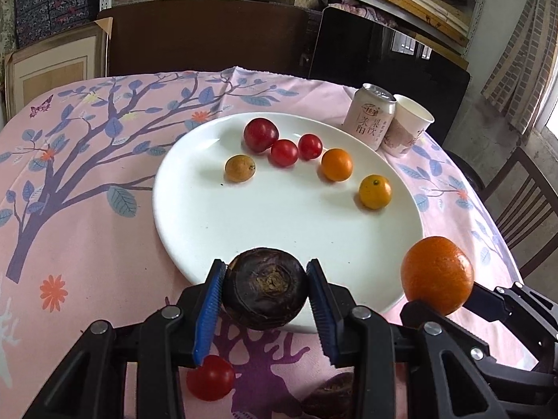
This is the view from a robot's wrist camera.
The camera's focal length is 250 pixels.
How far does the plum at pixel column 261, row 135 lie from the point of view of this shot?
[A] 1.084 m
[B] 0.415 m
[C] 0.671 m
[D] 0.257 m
D
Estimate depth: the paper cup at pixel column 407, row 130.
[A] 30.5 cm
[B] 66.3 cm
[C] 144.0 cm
A
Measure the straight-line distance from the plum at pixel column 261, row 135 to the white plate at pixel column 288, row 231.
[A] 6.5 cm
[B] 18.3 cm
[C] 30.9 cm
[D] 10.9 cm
D
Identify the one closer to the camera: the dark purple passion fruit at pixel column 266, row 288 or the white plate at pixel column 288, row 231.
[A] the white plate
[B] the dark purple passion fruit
B
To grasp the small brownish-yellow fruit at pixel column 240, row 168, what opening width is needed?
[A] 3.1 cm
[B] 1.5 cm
A
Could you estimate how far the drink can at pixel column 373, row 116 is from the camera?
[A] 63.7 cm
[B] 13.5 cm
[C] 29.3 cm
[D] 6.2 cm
C
